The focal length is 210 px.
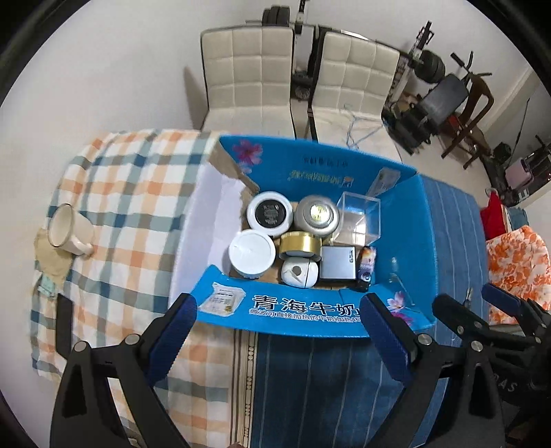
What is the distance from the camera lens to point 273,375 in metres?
0.281

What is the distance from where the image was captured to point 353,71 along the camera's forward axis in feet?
2.353

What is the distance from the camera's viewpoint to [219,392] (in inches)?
10.39

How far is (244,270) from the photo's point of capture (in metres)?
0.290

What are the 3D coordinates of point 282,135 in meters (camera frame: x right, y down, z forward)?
(0.026, -0.415, 0.823)

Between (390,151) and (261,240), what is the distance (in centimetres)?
86.6

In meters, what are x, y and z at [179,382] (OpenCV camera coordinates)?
(-0.163, 0.249, 0.262)

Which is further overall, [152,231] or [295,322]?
[152,231]

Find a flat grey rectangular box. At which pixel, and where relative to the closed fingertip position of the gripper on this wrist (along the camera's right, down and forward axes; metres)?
[339,263], offset (0.096, 0.010, 0.181)

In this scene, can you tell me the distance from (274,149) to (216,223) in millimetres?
143

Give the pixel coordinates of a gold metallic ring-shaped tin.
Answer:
[299,244]

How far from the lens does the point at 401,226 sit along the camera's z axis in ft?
0.998

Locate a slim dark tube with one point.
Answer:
(365,266)

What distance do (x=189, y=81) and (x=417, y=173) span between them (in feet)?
3.751

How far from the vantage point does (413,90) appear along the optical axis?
4.809 feet

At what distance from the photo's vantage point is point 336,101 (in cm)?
87.0

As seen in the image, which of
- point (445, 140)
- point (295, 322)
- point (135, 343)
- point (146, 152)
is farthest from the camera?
point (445, 140)

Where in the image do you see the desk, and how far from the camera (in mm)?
(130, 193), 364 mm

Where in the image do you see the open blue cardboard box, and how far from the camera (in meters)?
(310, 310), 0.260 meters

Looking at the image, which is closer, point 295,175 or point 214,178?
point 214,178

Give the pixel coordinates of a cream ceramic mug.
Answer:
[68,230]

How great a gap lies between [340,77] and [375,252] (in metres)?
0.876

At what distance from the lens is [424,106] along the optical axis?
1.143 m
